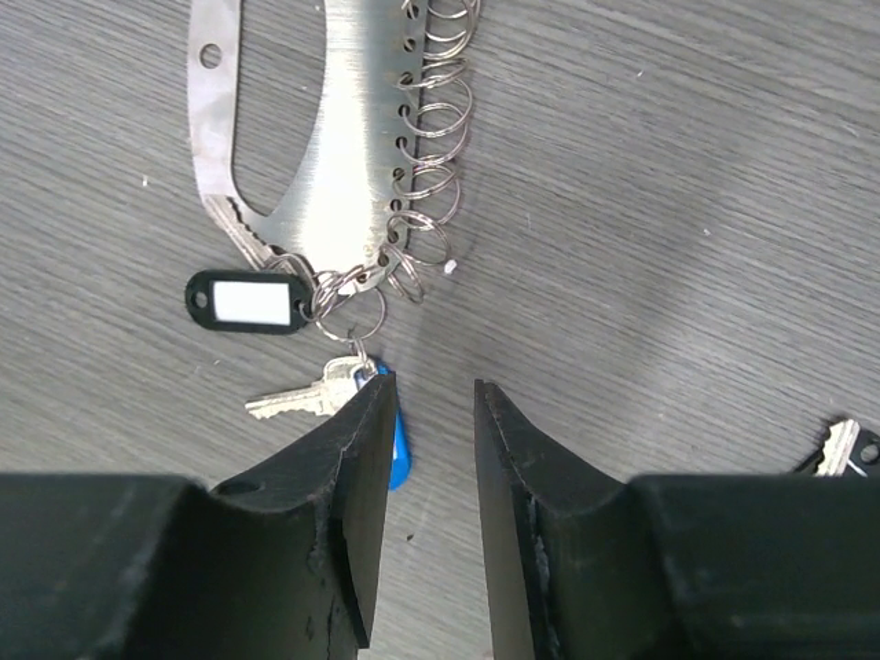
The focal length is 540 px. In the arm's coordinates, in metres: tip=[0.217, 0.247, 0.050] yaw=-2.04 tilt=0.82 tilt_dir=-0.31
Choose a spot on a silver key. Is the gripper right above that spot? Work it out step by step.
Silver key: pixel (325, 398)
Going straight down, the gripper lands at: (450, 375)
Error right in the picture ≈ -0.045 m
Error up in the picture ≈ -0.009 m
Picture right, in the arm's axes = (cos(yaw), sin(yaw)) = (cos(-2.04), sin(-2.04)) = (-0.452, -0.892)
Picture up, in the arm's axes = (-sin(yaw), cos(yaw)) = (0.892, -0.452)
Move = error right * picture right + error up * picture up = -0.045 * (-0.452, -0.892) + (-0.009) * (0.892, -0.452) = (0.012, 0.044) m
Goal = tip + move = (0.217, 0.247) + (0.012, 0.044) = (0.229, 0.291) m
Distance to move = sqrt(0.012^2 + 0.044^2) = 0.046 m
Lined up (within 0.02 m)? 0.046 >= 0.02, so no
